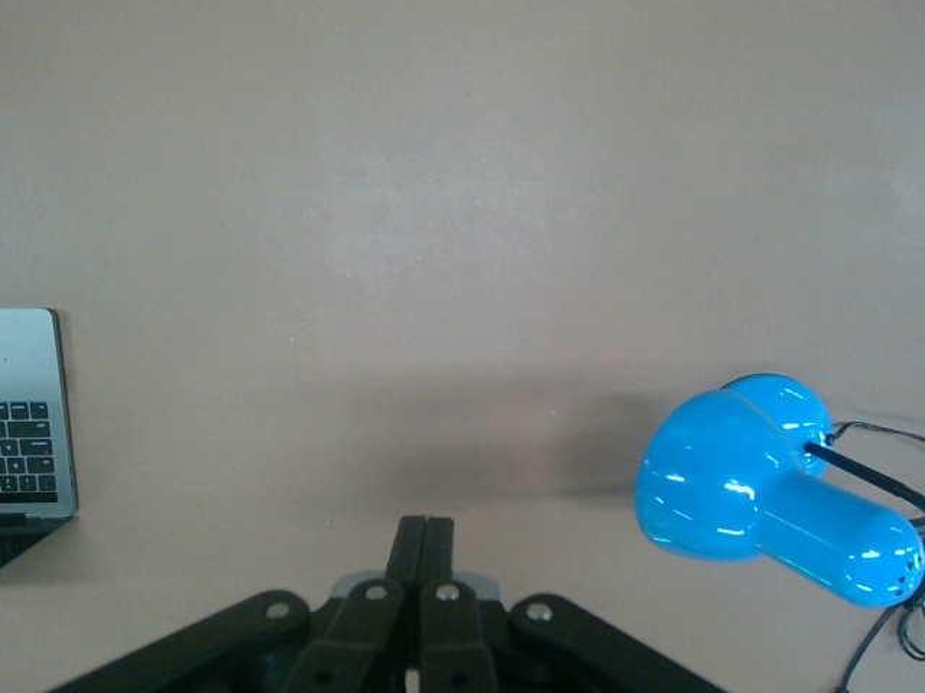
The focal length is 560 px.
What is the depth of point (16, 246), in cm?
53.1
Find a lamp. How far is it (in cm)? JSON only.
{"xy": [730, 487], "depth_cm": 32.8}
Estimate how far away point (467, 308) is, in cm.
54.5
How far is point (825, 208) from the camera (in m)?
0.537
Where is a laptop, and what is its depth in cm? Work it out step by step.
Pixel: (36, 462)
Edge pixels: (38, 309), (38, 540)
Span in pixels = 540 - 309 = 231 px
Physical span ≈ 22.4 cm
Depth = focal length * physical span / span in pixels = 560 * 22.4 / 231 = 54.3 cm
